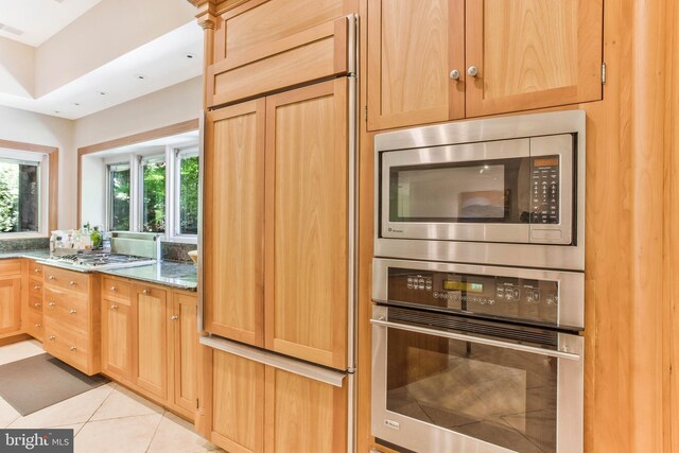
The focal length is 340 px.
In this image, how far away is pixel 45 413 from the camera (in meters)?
2.28

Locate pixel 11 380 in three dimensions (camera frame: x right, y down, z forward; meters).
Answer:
(-2.65, 1.24, 2.72)

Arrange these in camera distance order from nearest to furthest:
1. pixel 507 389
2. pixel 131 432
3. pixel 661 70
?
1. pixel 661 70
2. pixel 507 389
3. pixel 131 432

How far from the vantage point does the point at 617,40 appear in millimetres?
900

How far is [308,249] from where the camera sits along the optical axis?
140 cm

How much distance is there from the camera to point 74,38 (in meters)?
2.92

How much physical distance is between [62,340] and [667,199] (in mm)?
3969

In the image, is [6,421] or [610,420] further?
[6,421]

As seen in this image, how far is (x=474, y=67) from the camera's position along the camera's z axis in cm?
106

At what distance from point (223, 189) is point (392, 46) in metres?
1.01

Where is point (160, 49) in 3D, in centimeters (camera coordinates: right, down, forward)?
(-127, -126, 240)

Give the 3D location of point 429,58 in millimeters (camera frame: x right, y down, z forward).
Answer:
(306, -571, 1150)

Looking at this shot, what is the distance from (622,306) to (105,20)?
3604 millimetres

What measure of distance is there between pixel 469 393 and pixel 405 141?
853 mm

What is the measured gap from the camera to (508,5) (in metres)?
1.03

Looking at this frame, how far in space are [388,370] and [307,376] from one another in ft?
1.19

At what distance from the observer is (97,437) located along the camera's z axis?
204cm

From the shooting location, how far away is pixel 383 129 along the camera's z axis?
4.09 feet

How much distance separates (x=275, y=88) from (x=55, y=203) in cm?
396

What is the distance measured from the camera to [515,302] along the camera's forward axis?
3.31 feet

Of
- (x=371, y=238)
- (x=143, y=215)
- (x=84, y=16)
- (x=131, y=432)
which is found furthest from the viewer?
(x=143, y=215)

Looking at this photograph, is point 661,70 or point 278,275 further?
point 278,275

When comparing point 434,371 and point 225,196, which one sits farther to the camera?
point 225,196
